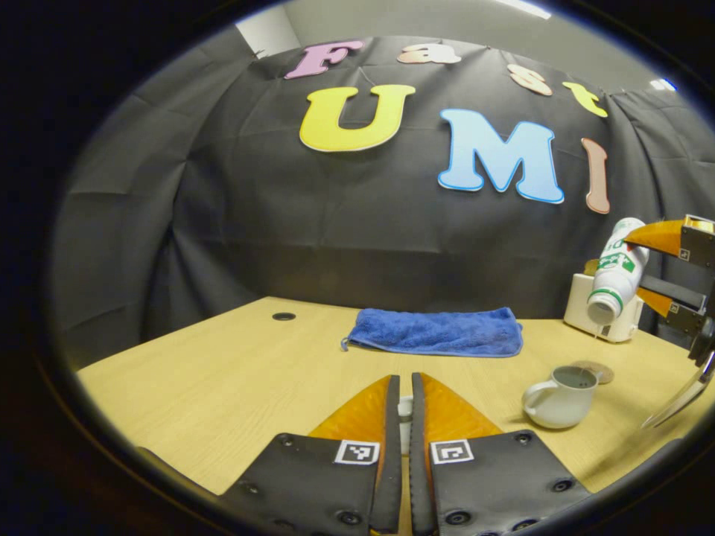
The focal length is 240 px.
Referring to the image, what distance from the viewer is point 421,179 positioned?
564 mm

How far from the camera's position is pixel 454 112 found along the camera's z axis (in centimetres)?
52.9

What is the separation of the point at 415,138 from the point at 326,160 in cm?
25.9

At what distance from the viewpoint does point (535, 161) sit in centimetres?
47.7

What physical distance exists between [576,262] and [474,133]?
0.55m

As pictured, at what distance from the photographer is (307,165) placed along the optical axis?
1.939ft

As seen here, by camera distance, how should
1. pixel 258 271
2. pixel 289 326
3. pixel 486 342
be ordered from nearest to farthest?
pixel 486 342, pixel 289 326, pixel 258 271

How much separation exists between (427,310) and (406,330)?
219mm

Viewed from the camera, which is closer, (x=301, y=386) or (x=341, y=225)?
(x=301, y=386)

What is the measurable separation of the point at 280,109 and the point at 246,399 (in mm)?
840

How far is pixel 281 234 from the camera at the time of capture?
633 mm

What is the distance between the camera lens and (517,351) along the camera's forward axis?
34.5 cm

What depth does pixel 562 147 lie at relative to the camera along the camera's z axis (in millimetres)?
441

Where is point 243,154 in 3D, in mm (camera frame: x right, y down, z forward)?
(-376, -393, 593)

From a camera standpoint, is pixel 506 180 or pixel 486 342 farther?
pixel 506 180

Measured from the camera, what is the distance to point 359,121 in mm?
560

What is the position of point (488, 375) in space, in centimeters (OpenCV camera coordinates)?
(19.6, 19.4, 28.9)
